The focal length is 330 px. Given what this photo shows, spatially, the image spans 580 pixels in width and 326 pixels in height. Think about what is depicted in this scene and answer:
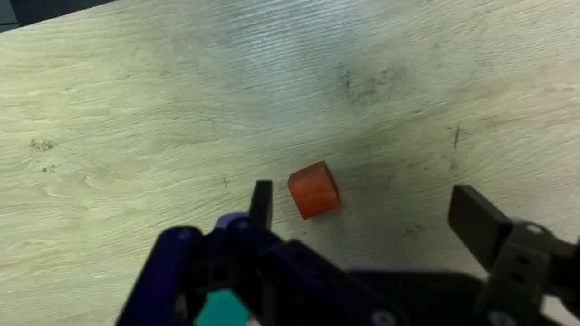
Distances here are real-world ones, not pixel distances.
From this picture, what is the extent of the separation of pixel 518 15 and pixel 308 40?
192 millimetres

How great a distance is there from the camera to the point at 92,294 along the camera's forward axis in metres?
0.398

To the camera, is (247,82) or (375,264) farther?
(375,264)

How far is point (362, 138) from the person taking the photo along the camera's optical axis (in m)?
0.335

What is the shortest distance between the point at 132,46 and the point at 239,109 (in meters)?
0.123

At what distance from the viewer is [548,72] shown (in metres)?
0.311

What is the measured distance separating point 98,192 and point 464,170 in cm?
39.1

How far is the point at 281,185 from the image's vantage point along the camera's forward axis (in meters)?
0.351

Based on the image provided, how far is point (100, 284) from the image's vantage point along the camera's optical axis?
39.3 centimetres

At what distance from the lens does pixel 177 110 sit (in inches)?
13.52

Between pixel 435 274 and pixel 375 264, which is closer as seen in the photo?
pixel 435 274

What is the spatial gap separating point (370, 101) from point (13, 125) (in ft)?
1.250

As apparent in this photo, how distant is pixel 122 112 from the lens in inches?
13.70

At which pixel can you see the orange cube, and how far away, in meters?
(314, 192), 0.303 meters

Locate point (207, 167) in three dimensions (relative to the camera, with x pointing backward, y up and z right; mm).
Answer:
(-353, -3, -90)

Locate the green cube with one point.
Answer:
(221, 310)

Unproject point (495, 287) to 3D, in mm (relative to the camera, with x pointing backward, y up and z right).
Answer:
(-81, -30, 50)

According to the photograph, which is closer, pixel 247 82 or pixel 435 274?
pixel 435 274

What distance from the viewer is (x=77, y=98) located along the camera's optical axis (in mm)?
348
